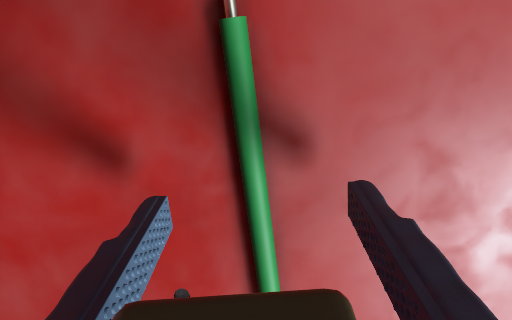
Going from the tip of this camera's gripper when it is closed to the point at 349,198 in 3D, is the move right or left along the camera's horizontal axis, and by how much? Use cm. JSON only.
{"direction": "right", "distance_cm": 4.0}

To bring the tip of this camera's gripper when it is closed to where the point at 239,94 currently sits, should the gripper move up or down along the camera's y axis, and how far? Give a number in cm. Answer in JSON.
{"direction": "up", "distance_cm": 5.0}

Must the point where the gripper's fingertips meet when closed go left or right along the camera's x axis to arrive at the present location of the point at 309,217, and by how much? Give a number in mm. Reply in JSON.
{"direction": "right", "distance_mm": 28}

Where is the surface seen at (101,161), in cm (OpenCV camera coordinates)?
(-7.9, 0.1, 18.6)

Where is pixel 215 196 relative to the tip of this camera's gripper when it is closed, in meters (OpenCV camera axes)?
(-0.022, -0.001, 0.024)

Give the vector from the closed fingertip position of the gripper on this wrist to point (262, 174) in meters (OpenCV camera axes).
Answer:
(0.002, -0.014, 0.010)

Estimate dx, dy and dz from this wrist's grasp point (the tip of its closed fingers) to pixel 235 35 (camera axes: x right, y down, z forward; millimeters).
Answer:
(-10, -73, -13)

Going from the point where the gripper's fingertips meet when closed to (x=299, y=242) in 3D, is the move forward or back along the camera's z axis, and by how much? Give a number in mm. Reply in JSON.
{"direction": "forward", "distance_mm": 33}

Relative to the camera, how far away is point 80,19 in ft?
0.537

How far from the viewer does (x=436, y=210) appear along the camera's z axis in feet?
0.636

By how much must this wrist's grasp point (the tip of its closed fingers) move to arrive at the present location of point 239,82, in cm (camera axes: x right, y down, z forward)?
(-0.8, -5.5, -0.7)

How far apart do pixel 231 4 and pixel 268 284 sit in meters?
0.139

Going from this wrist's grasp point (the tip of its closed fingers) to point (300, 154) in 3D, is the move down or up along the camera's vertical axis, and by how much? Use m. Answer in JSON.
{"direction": "up", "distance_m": 0.023}

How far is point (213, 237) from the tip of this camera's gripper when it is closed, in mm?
46

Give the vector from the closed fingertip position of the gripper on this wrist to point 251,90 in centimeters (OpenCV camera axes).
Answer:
(-0.3, -5.2, -0.3)

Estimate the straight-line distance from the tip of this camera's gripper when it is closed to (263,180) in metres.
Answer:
0.015

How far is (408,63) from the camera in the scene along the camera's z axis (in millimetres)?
169

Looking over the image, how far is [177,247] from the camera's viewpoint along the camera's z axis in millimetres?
202
